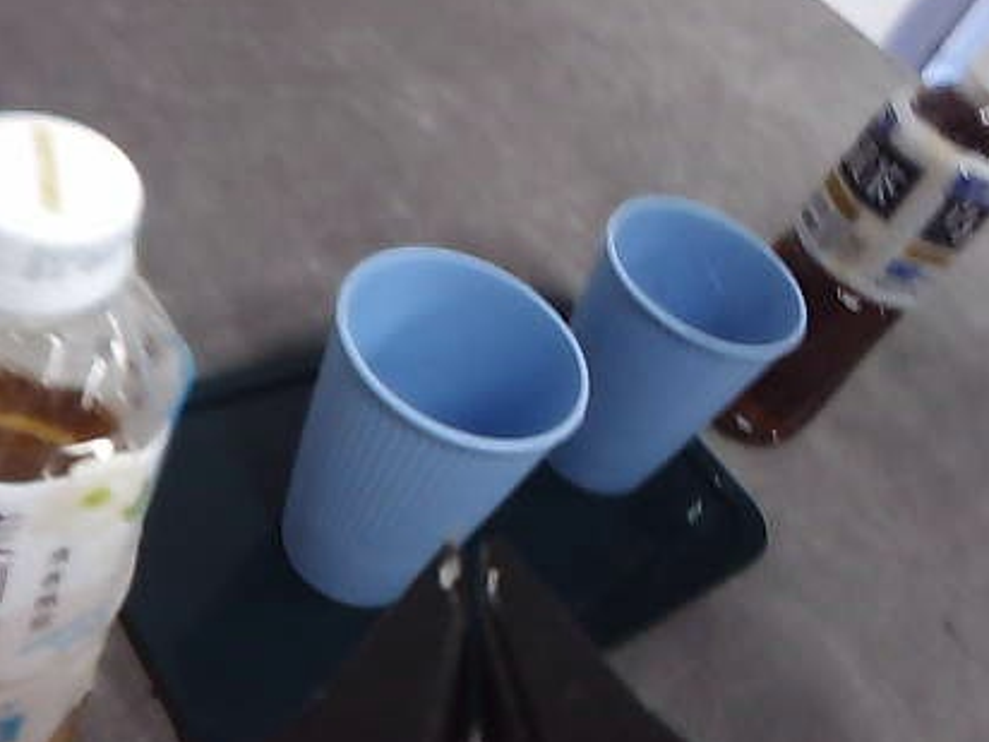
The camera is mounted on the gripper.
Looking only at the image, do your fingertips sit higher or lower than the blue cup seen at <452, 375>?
Lower.

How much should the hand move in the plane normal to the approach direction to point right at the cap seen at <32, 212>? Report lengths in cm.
left: 6.8 and up: 2.8

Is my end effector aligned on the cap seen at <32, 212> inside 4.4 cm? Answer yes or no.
No.

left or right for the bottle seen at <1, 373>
left

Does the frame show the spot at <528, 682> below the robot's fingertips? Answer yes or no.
Yes.

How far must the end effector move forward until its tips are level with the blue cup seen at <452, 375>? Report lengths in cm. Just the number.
24.9

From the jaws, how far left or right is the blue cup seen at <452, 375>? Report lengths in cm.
left: 0.9

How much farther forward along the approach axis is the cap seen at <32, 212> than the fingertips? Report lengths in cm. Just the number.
5.6

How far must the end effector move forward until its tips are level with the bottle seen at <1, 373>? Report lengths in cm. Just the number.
5.9

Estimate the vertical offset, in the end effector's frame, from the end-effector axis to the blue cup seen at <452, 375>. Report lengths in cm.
down: 8.4

